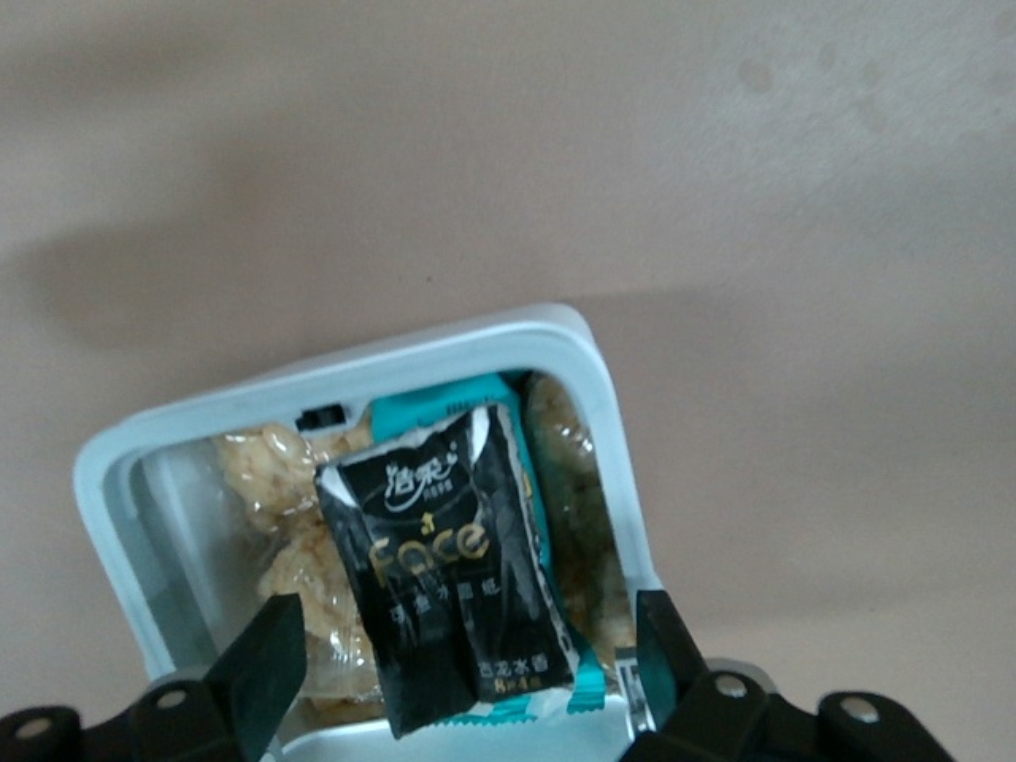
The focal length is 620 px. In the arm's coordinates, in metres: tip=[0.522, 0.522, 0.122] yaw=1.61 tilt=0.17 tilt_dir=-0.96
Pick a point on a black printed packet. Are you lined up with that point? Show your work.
Black printed packet: pixel (453, 572)
Spot straight below the gripper: (471, 607)
Error right in the image ≈ -0.002 m
Error up in the image ≈ 0.015 m
Image right, in the arm's axes = (cos(yaw), sin(yaw)) = (cos(1.61), sin(1.61)) = (-0.039, 0.999)
Image up, in the arm's axes = (-sin(yaw), cos(yaw)) = (-0.999, -0.039)
Move = error right · image right + error up · image up = -0.002 · (-0.039, 0.999) + 0.015 · (-0.999, -0.039) = (-0.015, -0.003) m
New position = tip + move = (0.522, 0.522) + (-0.015, -0.003) = (0.507, 0.519) m
Length of the move = √((-0.015)² + (-0.003)²) = 0.015 m
Lined up (within 0.02 m)? 0.015 < 0.02, so yes
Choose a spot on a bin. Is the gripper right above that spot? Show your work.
Bin: pixel (110, 477)
Spot straight below the gripper: (471, 607)
Error right in the image ≈ -0.103 m
Error up in the image ≈ 0.032 m
Image right, in the arm's axes = (cos(yaw), sin(yaw)) = (cos(1.61), sin(1.61)) = (-0.039, 0.999)
Image up, in the arm's axes = (-sin(yaw), cos(yaw)) = (-0.999, -0.039)
Move = error right · image right + error up · image up = -0.103 · (-0.039, 0.999) + 0.032 · (-0.999, -0.039) = (-0.028, -0.104) m
New position = tip + move = (0.522, 0.522) + (-0.028, -0.104) = (0.494, 0.418) m
Length of the move = √((-0.028)² + (-0.104)²) = 0.108 m
Lined up (within 0.02 m)? 0.108 ≥ 0.02, so no
